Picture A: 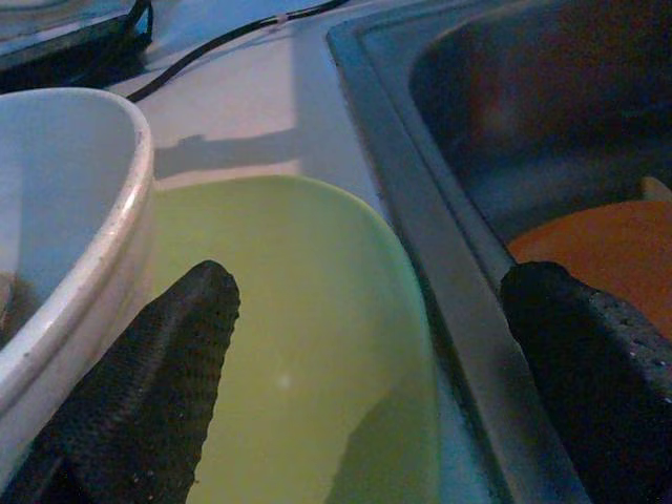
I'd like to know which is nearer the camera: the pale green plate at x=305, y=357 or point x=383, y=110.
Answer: pale green plate at x=305, y=357
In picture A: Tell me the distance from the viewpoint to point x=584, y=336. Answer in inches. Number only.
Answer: 2.7
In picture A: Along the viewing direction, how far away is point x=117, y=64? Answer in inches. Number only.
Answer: 13.1
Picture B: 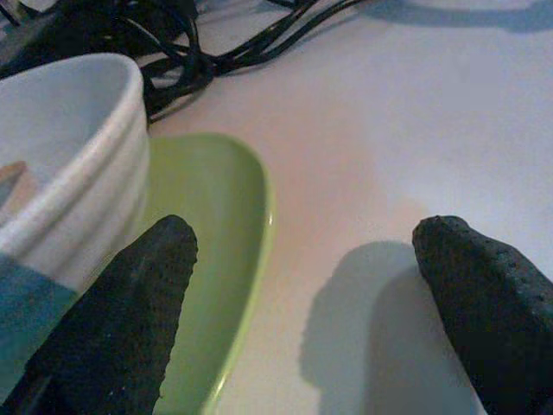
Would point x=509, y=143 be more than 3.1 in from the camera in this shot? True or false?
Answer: True
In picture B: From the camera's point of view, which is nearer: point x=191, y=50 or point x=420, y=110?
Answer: point x=420, y=110
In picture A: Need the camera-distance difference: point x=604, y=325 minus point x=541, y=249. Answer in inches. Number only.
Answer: -10.8
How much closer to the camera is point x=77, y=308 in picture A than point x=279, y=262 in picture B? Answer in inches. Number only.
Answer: 2.3
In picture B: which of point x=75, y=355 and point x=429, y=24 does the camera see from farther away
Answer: point x=429, y=24
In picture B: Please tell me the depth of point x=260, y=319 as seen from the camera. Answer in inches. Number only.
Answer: 4.3
